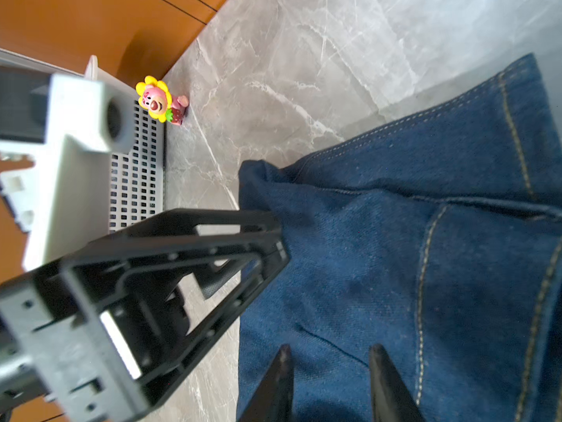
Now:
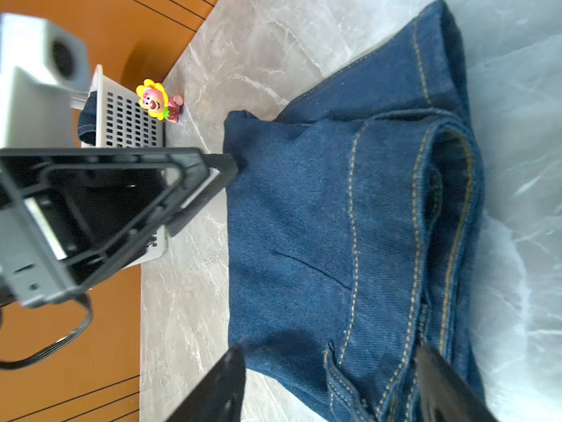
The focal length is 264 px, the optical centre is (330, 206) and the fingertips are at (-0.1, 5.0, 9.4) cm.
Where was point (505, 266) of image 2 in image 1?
out of view
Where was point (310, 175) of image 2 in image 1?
[358, 250]
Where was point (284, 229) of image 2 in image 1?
[315, 302]
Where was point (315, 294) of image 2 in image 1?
[351, 386]
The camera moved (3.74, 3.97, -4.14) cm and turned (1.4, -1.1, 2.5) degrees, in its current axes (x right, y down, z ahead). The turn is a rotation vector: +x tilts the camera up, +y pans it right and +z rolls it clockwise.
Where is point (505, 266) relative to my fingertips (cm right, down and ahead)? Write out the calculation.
Match in image 1: out of view, so can't triangulate
Depth by eye ≈ 13.1 cm
Right of the camera ≈ 8.7 cm
Down from the camera ≈ 2.8 cm
From the fingertips = (right, down, depth) − fingertips = (8.7, 2.8, 13.1) − (-0.1, 5.0, 9.4) = (8.8, -2.2, 3.7) cm
Between the fingers? no
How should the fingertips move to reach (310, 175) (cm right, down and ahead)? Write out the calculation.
Match in image 1: (358, 250)
Lens distortion: small
Without the rotation = (358, 250) rotated by (-1.4, 1.1, -2.5) degrees = (365, 255)
Shift in y = 255 − 175 = 80 px
Pixels from centre = 255 − 206 = 49 px
Depth = (focal length × move down − pixels from centre × move ahead) / shift = (264 × 3.97 − 49 × (-4.14)) / 80 = (1048.08 − (-202.86)) / 80 = 1250.94 / 80 = 15.6 cm
Right of the camera = (x − centre x) × depth / focal length = (310 − 330) × 15.6 / 264 = -1.2 cm
Down from the camera = (y − centre y) × depth / focal length = (175 − 206) × 15.6 / 264 = -1.8 cm
From the fingertips = (right, down, depth) − fingertips = (-1.2, -1.8, 15.6) − (-0.1, 5.0, 9.4) = (-1.1, -6.8, 6.2) cm
Between the fingers? no
